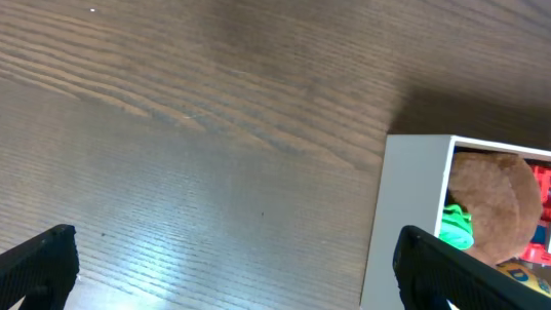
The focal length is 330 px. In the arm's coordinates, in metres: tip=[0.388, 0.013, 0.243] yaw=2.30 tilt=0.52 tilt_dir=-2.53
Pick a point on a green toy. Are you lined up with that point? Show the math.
Green toy: at (456, 234)
Going straight down, the gripper lands at: (213, 172)
Gap right in the image ≈ 0.203 m
Gap up in the image ≈ -0.046 m
Image right, in the arm's axes = (cos(yaw), sin(yaw)) = (cos(2.30), sin(2.30)) = (-0.666, 0.746)
Image up, in the arm's axes = (-sin(yaw), cos(yaw)) = (-0.746, -0.666)
Move = gap right · image right + gap up · image up = 0.203 · (-0.666, 0.746) + (-0.046) · (-0.746, -0.666) = (-0.101, 0.182) m
New position = tip + move = (0.388, 0.013) + (-0.101, 0.182) = (0.287, 0.195) m
Distance to move = √((-0.101)² + 0.182²) = 0.208 m
Lined up (within 0.02 m)? 0.208 ≥ 0.02, so no
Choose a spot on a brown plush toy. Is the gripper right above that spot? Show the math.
Brown plush toy: at (492, 185)
Going straight down, the gripper lands at: (213, 172)
Gap right in the image ≈ 0.232 m
Gap up in the image ≈ -0.005 m
Image right, in the arm's axes = (cos(yaw), sin(yaw)) = (cos(2.30), sin(2.30)) = (-0.666, 0.746)
Image up, in the arm's axes = (-sin(yaw), cos(yaw)) = (-0.746, -0.666)
Move = gap right · image right + gap up · image up = 0.232 · (-0.666, 0.746) + (-0.005) · (-0.746, -0.666) = (-0.151, 0.176) m
New position = tip + move = (0.388, 0.013) + (-0.151, 0.176) = (0.237, 0.189) m
Distance to move = √((-0.151)² + 0.176²) = 0.232 m
Lined up (within 0.02 m)? 0.232 ≥ 0.02, so no
